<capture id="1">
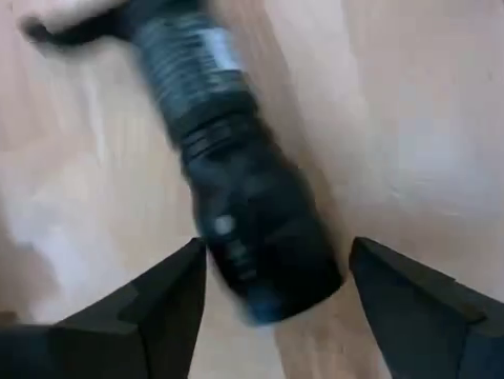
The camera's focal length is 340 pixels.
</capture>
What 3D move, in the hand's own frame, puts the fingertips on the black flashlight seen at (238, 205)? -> Left 1.3 cm, then up 2.0 cm, then back 1.1 cm.
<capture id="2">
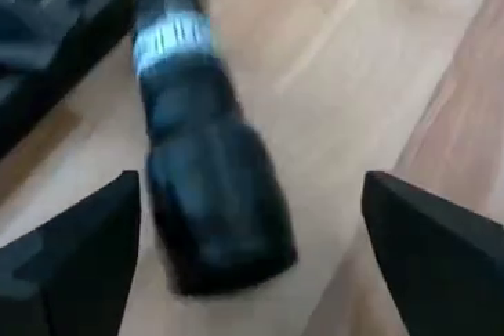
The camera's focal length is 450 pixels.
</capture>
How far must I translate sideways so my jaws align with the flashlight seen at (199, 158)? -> Left 1.3 cm.
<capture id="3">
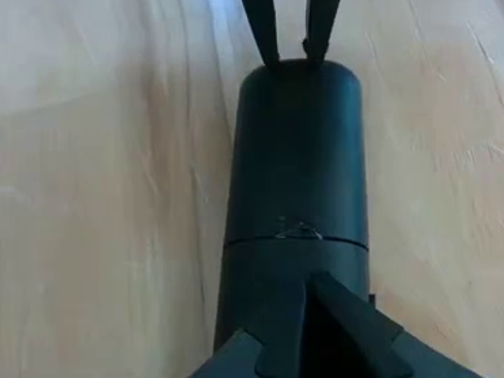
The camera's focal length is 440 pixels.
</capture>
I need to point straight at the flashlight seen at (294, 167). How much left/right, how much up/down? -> Left 0.5 cm, then up 2.8 cm.
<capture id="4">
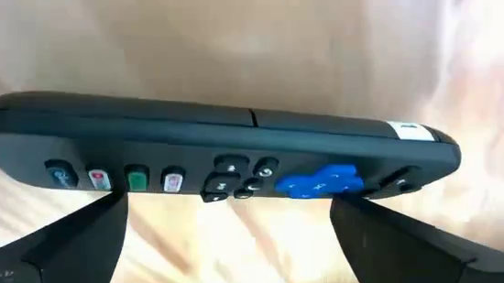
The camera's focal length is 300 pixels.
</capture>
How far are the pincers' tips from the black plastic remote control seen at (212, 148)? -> 4.6 cm.
